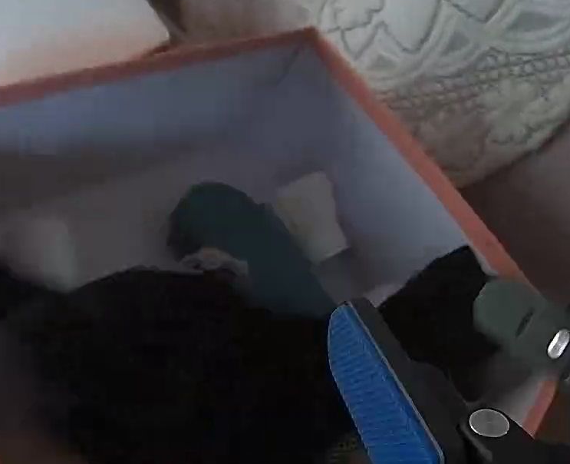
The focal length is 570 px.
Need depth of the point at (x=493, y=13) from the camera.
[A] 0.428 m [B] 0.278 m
A
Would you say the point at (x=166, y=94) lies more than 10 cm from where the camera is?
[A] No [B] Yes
B
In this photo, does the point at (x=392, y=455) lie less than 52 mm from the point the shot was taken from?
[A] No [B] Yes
A
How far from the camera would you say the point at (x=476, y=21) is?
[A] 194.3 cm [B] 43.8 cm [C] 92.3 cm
B
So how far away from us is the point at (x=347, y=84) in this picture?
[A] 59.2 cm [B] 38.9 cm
B
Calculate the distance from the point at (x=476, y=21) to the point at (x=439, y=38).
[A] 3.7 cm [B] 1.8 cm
A
